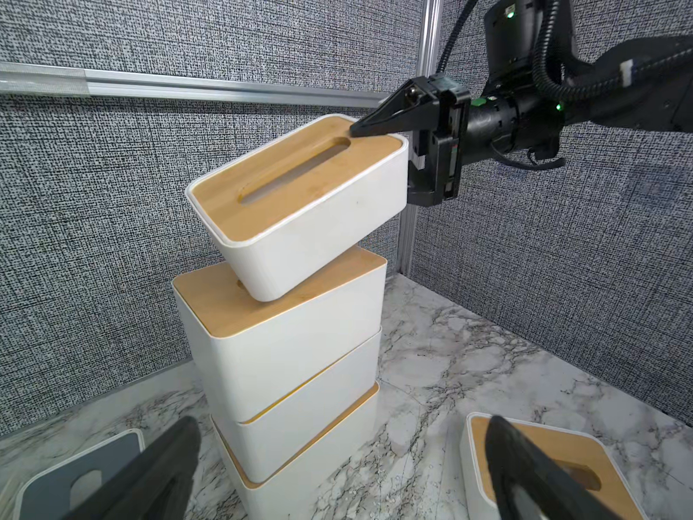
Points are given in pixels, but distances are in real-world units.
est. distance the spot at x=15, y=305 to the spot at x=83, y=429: 209 mm
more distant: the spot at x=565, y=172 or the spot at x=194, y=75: the spot at x=565, y=172
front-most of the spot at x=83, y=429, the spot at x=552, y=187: the spot at x=83, y=429
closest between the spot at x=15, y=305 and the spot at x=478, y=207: the spot at x=15, y=305
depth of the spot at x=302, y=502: 370 mm
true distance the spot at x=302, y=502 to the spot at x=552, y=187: 707 mm
